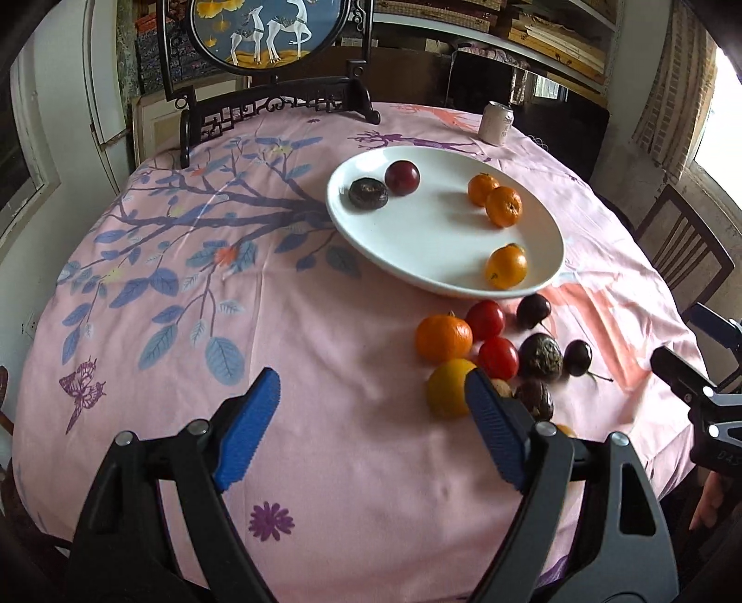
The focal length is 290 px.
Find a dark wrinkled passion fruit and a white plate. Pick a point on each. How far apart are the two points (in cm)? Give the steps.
Dark wrinkled passion fruit: at (367, 193), depth ≈ 27.2 cm
White plate: at (429, 237), depth ≈ 26.8 cm
Difference across the image ≈ 7.5 cm
Depth difference = 27.2 - 26.8 = 0.4 cm
Straight-line distance = √(difference across the image² + depth difference²) = √(7.5² + 0.4²) = 7.5 cm
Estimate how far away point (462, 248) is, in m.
0.26
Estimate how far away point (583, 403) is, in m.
0.17
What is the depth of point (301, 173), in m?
0.34
